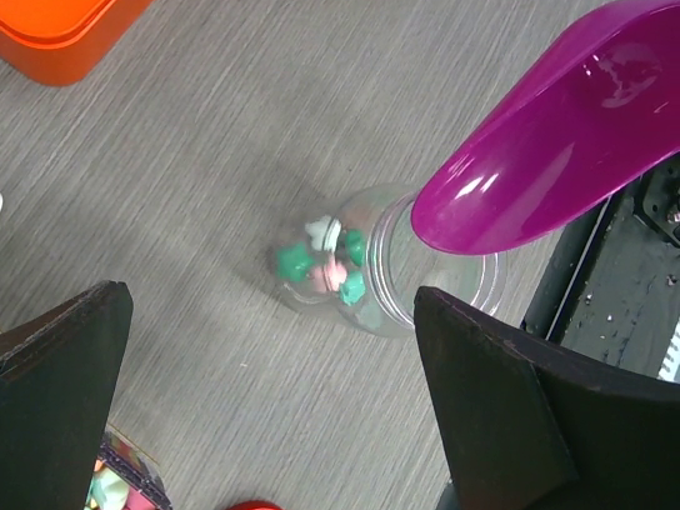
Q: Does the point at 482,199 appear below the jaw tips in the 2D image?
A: No
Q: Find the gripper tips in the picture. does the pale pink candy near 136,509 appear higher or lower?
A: Lower
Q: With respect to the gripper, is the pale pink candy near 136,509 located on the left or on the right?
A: Left
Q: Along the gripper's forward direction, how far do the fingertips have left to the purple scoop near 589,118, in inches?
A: 2.7 in
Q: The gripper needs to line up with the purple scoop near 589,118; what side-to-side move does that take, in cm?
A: Right: 12.0 cm
